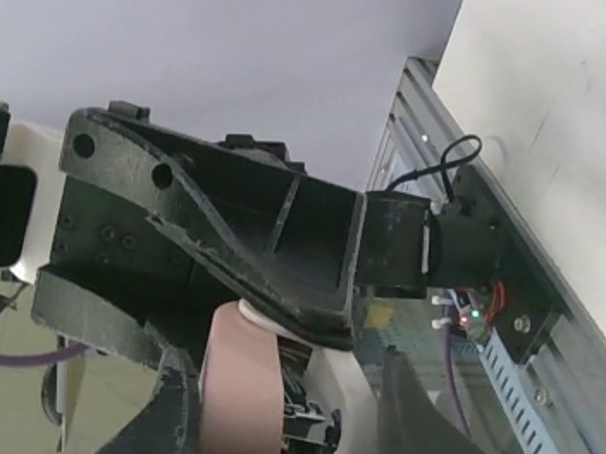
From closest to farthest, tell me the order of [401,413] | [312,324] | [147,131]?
[401,413] < [312,324] < [147,131]

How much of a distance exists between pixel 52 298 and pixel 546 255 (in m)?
0.385

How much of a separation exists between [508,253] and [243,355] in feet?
1.439

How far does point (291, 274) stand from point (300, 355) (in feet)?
0.078

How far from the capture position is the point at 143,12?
28.44 inches

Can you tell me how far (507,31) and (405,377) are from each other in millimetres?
534

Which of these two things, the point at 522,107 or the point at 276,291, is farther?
the point at 522,107

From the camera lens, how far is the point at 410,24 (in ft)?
2.541

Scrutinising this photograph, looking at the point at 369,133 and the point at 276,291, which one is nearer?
the point at 276,291

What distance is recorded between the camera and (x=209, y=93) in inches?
31.05

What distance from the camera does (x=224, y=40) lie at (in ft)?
2.472

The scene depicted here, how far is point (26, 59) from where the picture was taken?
73.3 cm

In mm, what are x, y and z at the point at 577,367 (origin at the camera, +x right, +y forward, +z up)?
(191, 459, -98)

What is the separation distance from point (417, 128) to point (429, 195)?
0.089 meters

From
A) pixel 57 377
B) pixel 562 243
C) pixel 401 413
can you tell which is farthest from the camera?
pixel 57 377

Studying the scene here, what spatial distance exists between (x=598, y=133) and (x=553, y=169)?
5.2cm

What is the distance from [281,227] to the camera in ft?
0.686

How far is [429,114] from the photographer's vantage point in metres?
0.727

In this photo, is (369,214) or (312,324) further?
(369,214)

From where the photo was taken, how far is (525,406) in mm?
512

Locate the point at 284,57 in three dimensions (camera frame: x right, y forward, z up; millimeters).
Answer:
(-21, 777, 191)

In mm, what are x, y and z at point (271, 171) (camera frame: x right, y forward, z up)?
(-11, 224, 18)

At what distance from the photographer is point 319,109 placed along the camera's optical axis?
82.3 cm
